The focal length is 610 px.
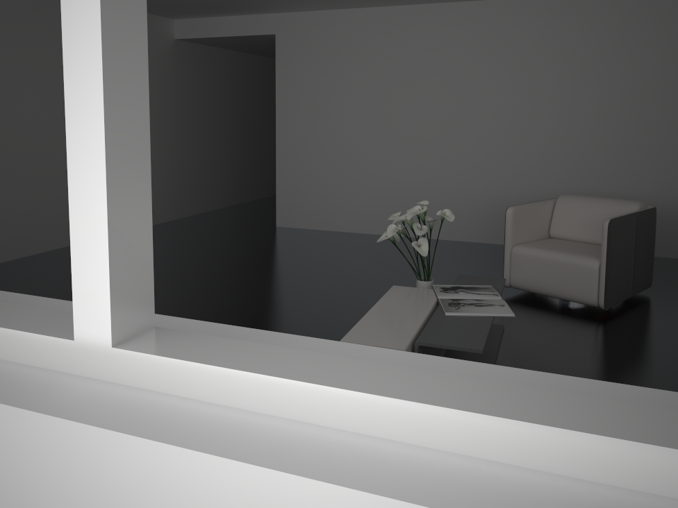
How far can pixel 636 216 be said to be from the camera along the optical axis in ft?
14.0

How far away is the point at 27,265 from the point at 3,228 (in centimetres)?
42

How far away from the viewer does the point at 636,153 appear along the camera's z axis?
5746 millimetres

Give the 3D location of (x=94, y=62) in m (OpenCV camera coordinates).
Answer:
(-0.38, -0.30, 0.93)

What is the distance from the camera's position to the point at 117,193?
997 mm

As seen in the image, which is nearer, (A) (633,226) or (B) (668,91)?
(A) (633,226)

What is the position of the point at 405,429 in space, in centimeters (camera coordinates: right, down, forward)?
(9, 24, 86)

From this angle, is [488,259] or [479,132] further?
[479,132]

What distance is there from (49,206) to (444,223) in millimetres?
3989

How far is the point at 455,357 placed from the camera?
3400 mm

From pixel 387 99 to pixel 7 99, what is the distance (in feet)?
12.1

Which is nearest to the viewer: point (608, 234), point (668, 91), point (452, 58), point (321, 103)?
point (608, 234)

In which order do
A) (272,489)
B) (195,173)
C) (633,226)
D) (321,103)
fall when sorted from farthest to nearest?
(195,173) > (321,103) > (633,226) > (272,489)

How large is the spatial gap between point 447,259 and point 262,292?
75.4 inches

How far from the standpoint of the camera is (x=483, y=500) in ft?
2.44

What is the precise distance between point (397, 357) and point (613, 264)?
134 inches

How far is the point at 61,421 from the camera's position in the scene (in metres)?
1.56

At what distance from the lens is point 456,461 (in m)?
0.82

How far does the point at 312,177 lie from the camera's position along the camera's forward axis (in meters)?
7.04

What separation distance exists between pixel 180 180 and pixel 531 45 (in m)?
4.53

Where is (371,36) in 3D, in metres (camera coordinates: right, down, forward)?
(0.35, -2.36, 6.43)

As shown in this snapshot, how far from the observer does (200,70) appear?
7907 mm

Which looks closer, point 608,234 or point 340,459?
point 340,459
